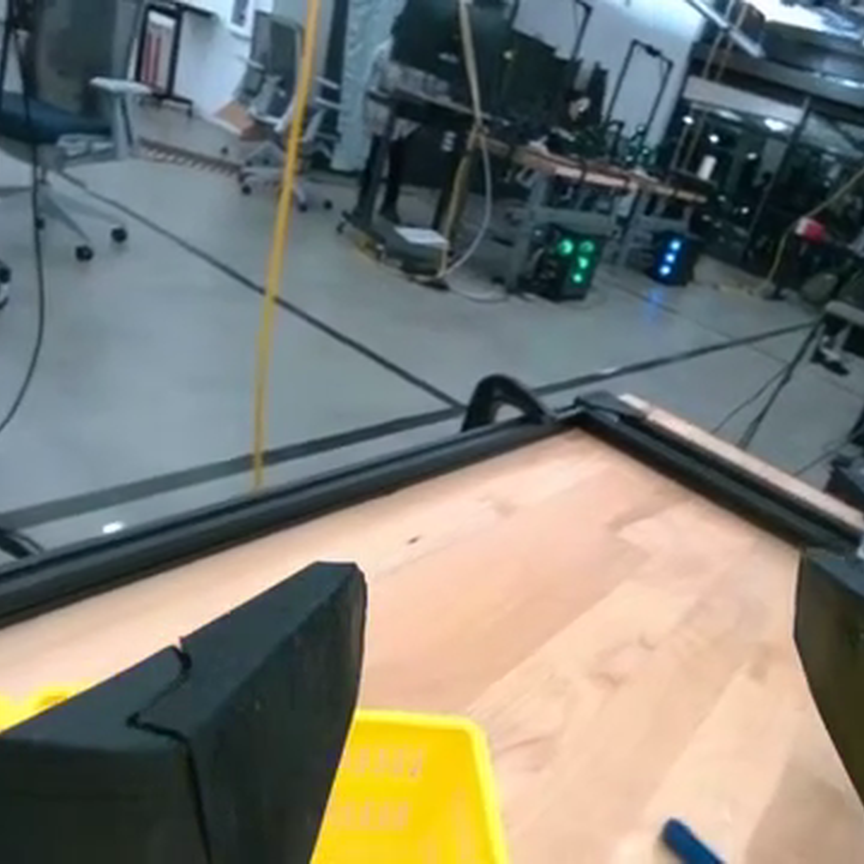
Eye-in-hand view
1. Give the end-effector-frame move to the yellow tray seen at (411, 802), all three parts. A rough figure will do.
46 mm left, 172 mm down and 130 mm forward
